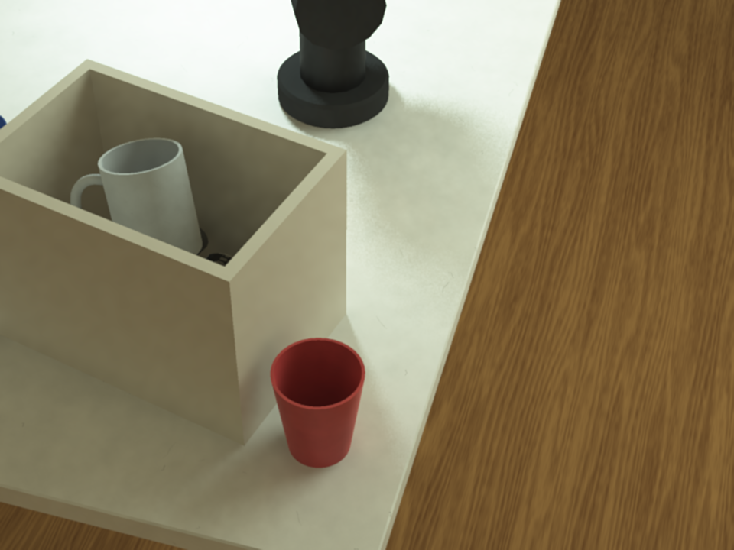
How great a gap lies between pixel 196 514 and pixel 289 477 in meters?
0.09

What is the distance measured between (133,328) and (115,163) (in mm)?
166

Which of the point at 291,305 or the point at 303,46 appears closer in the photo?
the point at 291,305

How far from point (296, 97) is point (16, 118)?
1.392 ft

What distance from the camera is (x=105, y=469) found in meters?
1.18

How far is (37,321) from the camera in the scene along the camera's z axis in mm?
1245

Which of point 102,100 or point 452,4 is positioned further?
point 452,4

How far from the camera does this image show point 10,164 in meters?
1.20

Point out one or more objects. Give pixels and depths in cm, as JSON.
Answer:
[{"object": "cup", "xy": [318, 385], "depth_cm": 119.6}]

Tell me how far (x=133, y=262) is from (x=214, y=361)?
117 millimetres

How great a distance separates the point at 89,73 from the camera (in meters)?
1.26

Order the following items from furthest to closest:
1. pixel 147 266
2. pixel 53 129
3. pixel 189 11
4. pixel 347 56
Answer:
pixel 189 11
pixel 347 56
pixel 53 129
pixel 147 266

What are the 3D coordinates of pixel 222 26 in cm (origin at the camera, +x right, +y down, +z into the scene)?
(-19.7, -33.8, 171.1)

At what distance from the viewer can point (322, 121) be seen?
1542 millimetres

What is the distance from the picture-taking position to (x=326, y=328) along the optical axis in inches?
50.80

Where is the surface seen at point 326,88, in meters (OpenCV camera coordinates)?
(-0.049, -0.229, 1.543)

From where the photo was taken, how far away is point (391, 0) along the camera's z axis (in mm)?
1762

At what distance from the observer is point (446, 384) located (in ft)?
7.28
